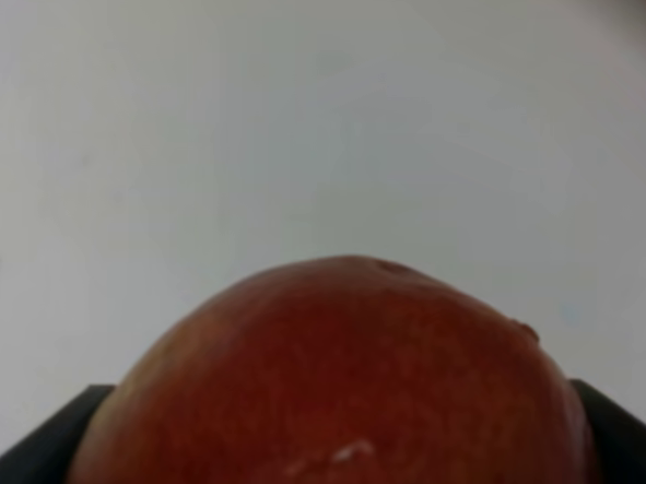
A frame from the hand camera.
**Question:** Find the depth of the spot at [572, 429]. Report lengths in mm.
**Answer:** ~106 mm

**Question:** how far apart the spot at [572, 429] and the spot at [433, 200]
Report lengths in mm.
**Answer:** ~189 mm

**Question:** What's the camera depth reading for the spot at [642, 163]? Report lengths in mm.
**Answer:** ~294 mm

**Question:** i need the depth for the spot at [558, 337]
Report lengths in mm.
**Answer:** ~293 mm

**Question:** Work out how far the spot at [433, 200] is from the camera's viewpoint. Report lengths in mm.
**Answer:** ~289 mm

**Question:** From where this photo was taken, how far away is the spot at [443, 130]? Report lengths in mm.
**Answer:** ~289 mm

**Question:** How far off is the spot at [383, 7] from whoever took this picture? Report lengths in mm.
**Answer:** ~287 mm

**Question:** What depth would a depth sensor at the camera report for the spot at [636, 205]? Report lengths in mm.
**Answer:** ~294 mm

